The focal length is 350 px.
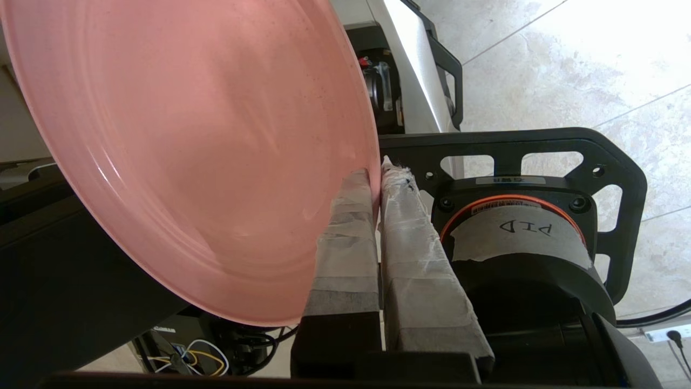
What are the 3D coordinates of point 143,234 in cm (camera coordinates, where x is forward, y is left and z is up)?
(21.1, 12.6, -2.3)

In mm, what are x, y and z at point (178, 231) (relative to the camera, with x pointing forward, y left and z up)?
(217, 107, -22)

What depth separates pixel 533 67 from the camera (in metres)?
0.91

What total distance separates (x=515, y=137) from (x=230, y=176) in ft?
0.59

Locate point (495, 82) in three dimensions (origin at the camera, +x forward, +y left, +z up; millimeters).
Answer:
(960, -409, 316)

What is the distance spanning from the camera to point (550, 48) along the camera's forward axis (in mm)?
881

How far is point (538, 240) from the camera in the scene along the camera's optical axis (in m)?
0.18

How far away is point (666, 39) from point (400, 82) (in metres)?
0.63

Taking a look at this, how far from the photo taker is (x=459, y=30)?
3.026 ft

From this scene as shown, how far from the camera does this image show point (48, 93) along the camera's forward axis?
17.6cm

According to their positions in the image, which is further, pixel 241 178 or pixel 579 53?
pixel 579 53

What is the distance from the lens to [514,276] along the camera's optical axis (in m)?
0.16

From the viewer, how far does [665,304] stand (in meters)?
1.16

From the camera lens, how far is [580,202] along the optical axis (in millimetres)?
214

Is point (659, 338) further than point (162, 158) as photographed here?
Yes

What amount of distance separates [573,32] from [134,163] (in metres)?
1.02

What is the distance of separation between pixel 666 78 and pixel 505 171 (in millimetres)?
952

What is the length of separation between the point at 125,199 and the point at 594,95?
3.551ft

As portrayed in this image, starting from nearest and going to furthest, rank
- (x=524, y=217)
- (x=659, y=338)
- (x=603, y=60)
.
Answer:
(x=524, y=217) < (x=603, y=60) < (x=659, y=338)

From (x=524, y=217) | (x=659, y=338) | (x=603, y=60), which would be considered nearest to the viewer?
(x=524, y=217)

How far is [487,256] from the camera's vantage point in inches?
6.91

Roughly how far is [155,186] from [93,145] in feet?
0.13

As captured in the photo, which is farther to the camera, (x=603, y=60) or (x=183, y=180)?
(x=603, y=60)
